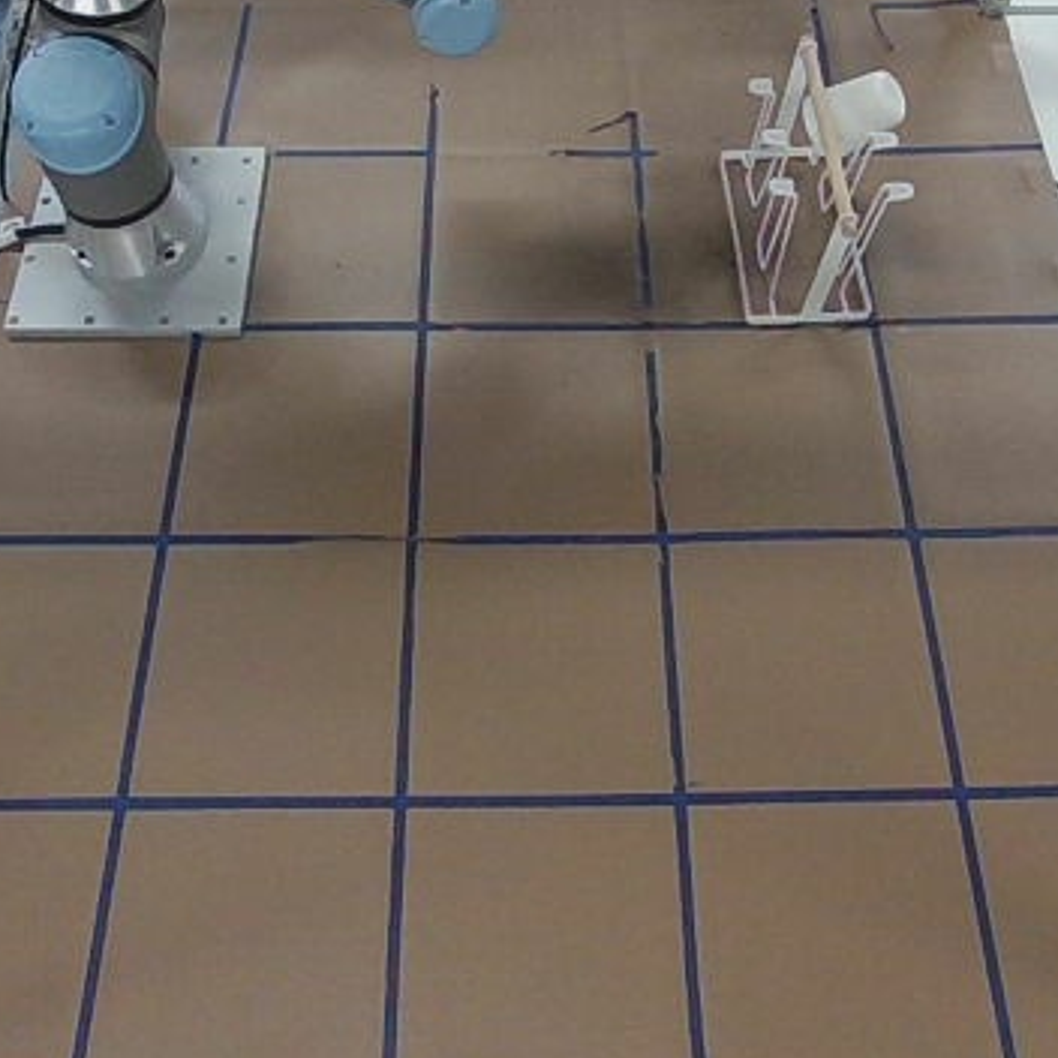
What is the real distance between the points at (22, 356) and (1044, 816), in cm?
106.4
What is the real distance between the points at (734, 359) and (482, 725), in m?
0.453
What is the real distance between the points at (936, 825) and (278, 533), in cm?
63.9
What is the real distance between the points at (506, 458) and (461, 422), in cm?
6.1
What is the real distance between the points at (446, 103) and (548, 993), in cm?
94.8
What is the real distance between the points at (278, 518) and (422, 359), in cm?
22.1
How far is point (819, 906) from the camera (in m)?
0.902
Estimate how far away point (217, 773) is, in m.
0.956
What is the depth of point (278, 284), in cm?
121.5
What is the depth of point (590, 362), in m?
1.157
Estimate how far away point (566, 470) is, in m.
1.100
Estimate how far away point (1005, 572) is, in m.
1.036
